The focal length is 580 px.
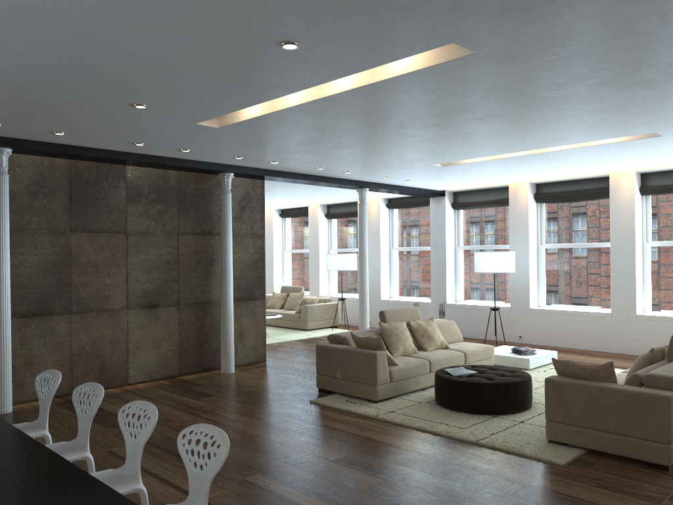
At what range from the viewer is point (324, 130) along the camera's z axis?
613 centimetres

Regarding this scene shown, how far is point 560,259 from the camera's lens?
35.1ft

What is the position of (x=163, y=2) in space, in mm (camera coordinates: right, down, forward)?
(-898, -1293, 3022)

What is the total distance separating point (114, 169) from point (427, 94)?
4.57 m

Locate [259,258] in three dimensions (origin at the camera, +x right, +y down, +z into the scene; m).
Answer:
(-1.21, 0.09, 9.21)

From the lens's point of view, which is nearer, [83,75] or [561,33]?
[561,33]

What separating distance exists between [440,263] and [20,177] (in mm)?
8043

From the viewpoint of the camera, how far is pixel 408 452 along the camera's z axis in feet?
16.3

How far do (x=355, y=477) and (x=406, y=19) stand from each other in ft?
10.6

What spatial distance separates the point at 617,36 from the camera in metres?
3.56

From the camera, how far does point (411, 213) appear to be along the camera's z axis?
1317 cm

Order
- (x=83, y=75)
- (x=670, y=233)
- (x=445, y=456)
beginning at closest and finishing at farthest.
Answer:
(x=83, y=75) → (x=445, y=456) → (x=670, y=233)

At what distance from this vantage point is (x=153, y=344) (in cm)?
792

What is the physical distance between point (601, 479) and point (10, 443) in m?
3.93

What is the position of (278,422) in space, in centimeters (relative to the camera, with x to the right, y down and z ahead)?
(-58, 172, 589)

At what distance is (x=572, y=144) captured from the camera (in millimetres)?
7339

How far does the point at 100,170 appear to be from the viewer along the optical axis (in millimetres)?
7441

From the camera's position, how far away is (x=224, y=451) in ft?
8.91

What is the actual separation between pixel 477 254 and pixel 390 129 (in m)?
4.66

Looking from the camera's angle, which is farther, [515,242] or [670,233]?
[515,242]

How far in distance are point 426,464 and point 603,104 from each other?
3.48 m

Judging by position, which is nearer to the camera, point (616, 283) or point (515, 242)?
point (616, 283)

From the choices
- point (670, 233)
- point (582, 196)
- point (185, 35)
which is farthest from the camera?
point (582, 196)
